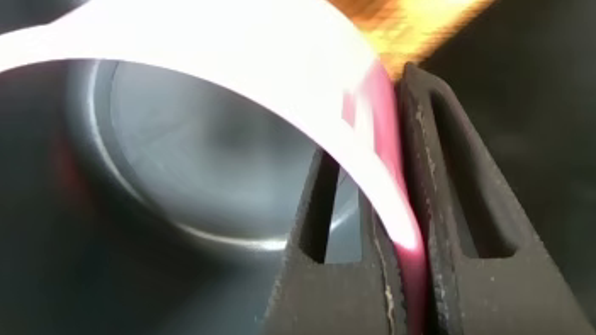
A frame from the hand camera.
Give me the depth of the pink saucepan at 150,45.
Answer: It's 5.8 cm away.
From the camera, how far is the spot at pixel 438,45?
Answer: About 24.1 cm from the camera.
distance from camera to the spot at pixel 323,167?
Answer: About 7.9 cm.
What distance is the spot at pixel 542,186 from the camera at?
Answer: Roughly 23.6 cm.
